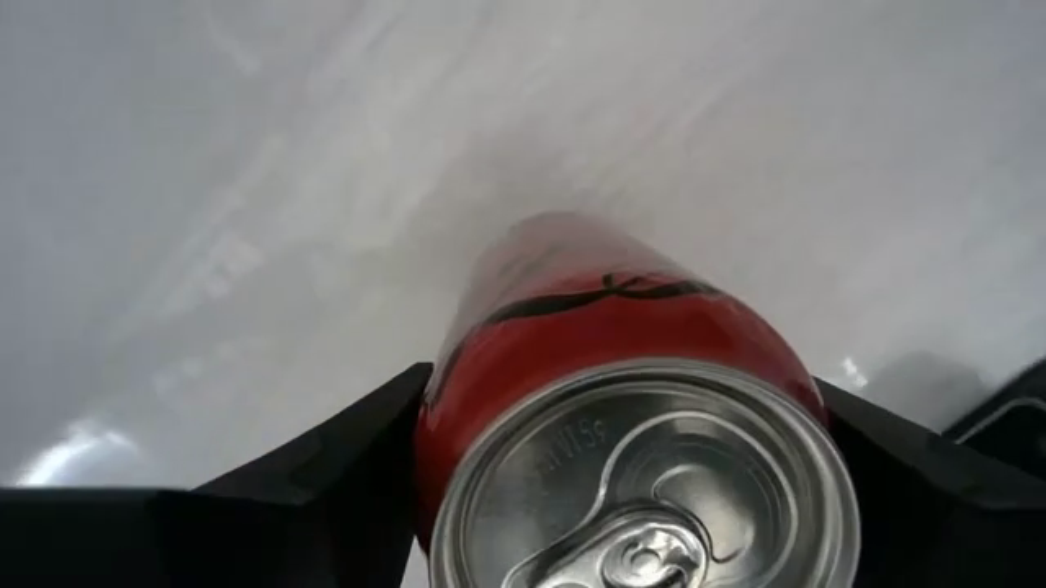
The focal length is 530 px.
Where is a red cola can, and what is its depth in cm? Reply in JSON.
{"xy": [630, 466], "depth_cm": 7.2}
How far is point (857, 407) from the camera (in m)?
0.082
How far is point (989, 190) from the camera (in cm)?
21.2
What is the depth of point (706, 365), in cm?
6.8
